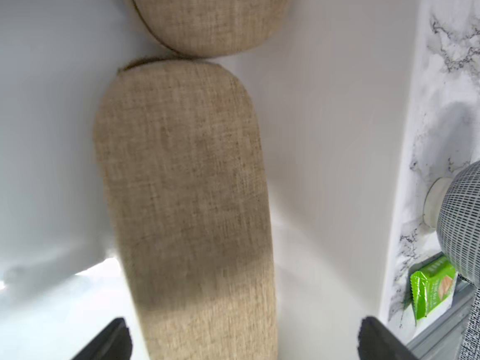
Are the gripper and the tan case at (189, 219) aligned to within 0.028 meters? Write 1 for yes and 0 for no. 0
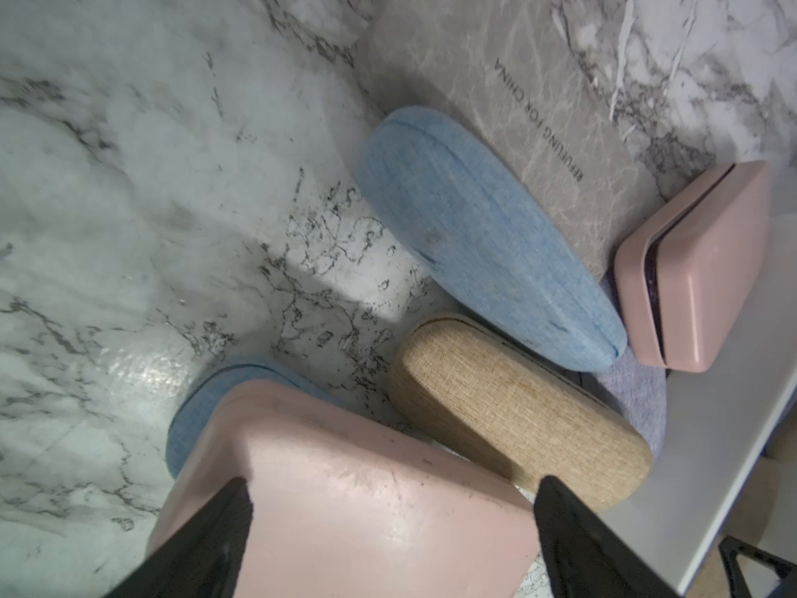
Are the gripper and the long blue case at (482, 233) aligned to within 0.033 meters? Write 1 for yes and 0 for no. 0
